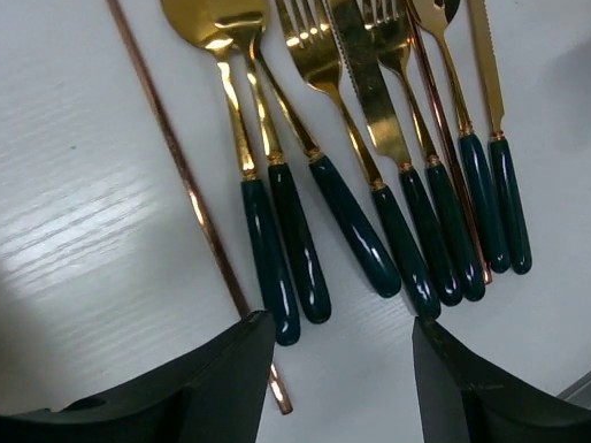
If this photo were flipped left-to-right, would the thin copper-brown stick at (279, 392) be to the right or left of the spoon at (185, 9)?
=> Left
From the camera's view, can you rule out the thin copper-brown stick at (279, 392) being to the left of the fork at (386, 22)?
=> No
Trimming a strip off just one side edge, which side, left or right, would you crop to cut out the spoon at (185, 9) but keep the fork at (386, 22)?
=> Left
